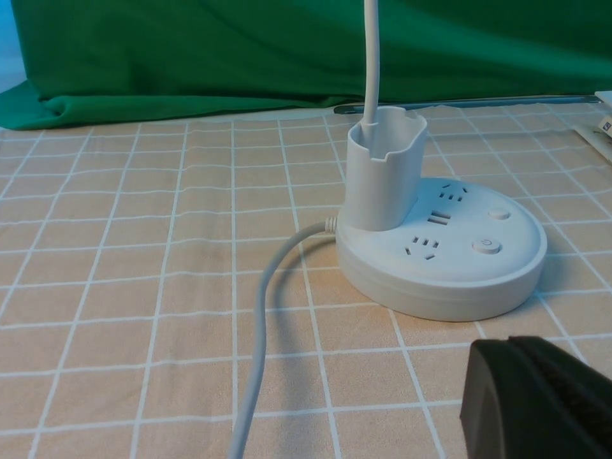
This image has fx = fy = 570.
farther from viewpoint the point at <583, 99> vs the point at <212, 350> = The point at <583, 99>
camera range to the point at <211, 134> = 580 mm
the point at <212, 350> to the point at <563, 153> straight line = 387 mm
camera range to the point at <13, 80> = 709 mm
